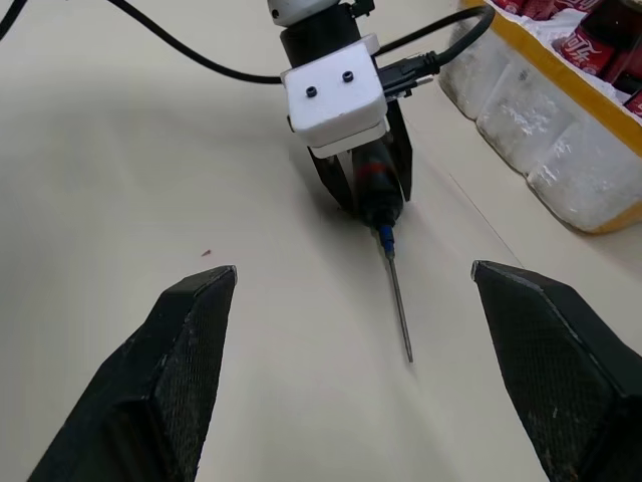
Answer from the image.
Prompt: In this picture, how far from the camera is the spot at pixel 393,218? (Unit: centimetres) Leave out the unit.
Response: 27.8

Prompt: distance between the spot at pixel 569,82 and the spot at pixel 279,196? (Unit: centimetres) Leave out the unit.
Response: 24.1

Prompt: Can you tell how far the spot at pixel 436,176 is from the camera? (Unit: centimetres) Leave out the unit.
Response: 35.1

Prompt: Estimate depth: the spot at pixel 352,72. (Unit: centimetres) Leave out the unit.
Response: 18.7

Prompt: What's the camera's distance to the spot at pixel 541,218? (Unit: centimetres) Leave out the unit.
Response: 35.0

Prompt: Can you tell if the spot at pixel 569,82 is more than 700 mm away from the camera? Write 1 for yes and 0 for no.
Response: 0

